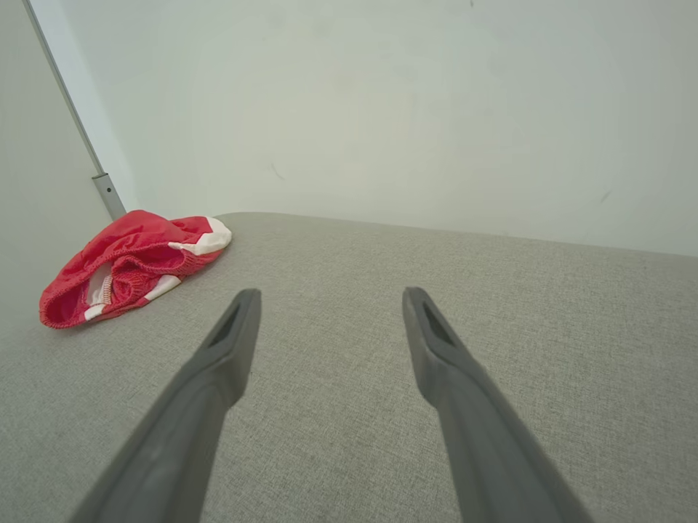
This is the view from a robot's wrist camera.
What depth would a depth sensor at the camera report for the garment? 36.4 cm
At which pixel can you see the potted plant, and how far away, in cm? This photo doesn't show any potted plant.
